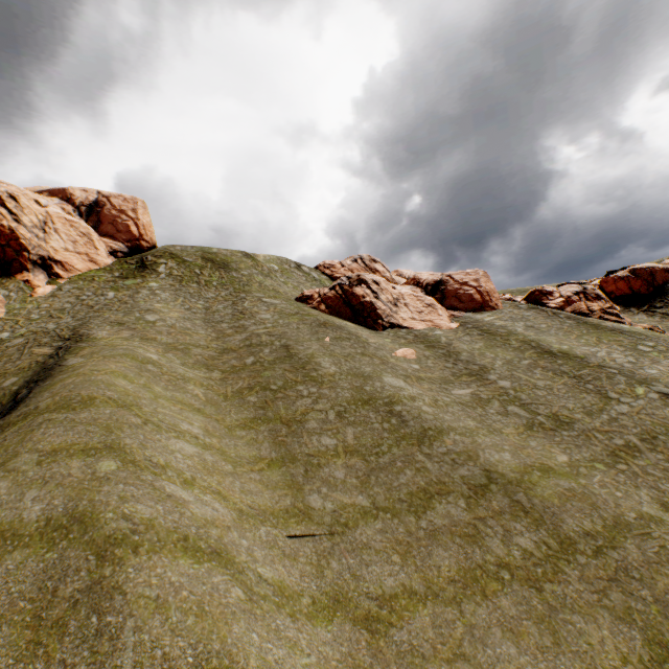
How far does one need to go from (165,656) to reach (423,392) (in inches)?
737

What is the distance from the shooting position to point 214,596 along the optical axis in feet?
27.0

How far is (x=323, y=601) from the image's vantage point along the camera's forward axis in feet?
33.8

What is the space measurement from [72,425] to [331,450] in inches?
427

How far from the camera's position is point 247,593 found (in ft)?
29.4

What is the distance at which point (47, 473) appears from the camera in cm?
1003

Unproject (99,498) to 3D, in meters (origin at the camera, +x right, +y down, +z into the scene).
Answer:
(-6.60, 4.60, 9.41)

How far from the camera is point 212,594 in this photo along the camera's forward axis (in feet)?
27.1

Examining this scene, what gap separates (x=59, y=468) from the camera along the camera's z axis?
33.6 feet

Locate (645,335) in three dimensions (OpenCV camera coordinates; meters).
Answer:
(29.62, 0.05, 31.86)

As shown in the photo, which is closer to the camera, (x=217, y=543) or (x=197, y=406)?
(x=217, y=543)

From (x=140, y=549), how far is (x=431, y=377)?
21392 mm

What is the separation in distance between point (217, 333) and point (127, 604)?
24063mm

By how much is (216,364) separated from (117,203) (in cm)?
3601

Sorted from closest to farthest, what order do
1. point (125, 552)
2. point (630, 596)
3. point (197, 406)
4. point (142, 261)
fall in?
1. point (125, 552)
2. point (630, 596)
3. point (197, 406)
4. point (142, 261)

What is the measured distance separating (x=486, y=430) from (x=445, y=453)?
410 cm

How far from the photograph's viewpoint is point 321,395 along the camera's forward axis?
21.0m

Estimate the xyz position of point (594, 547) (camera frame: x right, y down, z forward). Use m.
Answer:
(9.99, 8.18, 12.86)

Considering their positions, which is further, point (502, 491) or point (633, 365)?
point (633, 365)

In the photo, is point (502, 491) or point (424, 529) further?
point (502, 491)

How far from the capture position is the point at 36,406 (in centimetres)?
1394

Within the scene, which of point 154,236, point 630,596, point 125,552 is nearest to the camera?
point 125,552

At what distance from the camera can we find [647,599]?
37.1 ft
